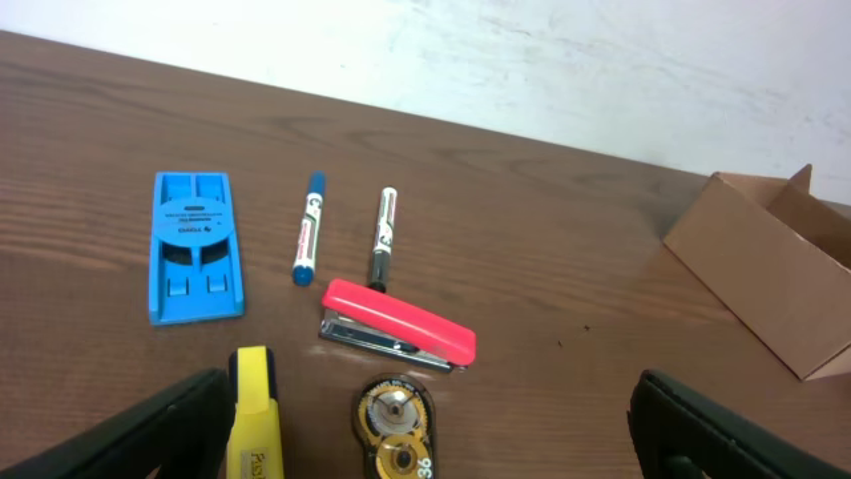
Relative to where the gripper currently aims, the yellow highlighter lies 3.2 inches to the left and 4.4 inches down.
Relative to the end effector, the blue case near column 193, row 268 falls on the left.
In the gripper's forward direction, the gap from the tips to the yellow highlighter measures 2.6 inches.
